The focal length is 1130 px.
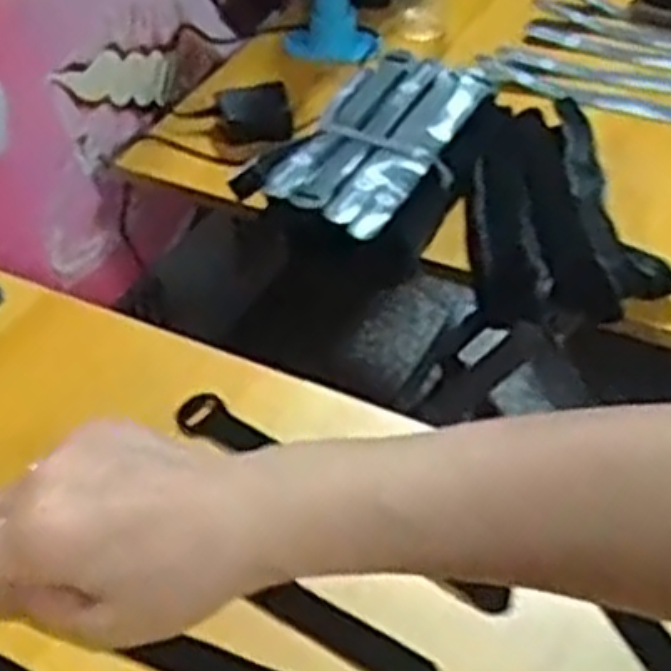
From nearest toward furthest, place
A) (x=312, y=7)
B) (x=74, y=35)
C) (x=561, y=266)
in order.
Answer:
(x=561, y=266)
(x=74, y=35)
(x=312, y=7)

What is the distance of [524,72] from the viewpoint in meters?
0.92

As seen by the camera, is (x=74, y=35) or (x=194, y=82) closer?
(x=74, y=35)

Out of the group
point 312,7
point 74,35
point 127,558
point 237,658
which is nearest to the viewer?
point 127,558

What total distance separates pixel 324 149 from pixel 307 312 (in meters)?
0.28

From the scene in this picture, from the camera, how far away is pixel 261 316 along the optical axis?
106.3cm

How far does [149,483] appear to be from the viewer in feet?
1.32

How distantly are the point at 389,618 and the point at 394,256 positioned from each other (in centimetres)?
31.7

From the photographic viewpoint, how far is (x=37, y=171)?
0.83 m

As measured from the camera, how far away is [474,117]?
32.30 inches

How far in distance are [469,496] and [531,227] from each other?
1.239ft

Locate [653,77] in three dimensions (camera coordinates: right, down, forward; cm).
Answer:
(26.4, -21.5, 94.6)

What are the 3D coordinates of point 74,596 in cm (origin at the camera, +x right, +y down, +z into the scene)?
(-9.2, 9.2, 40.0)

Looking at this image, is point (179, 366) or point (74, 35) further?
point (74, 35)

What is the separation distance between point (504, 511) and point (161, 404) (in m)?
0.28

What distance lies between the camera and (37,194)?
83.8cm

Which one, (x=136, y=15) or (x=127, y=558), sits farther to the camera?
(x=136, y=15)

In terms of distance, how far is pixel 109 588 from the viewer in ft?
1.30

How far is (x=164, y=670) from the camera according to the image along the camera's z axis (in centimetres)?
49.6

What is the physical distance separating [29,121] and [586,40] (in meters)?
0.48

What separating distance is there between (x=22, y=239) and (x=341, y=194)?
256mm

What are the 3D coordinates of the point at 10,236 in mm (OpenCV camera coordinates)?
(-240, -73, 817)

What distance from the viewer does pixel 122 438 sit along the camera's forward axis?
43.5 cm
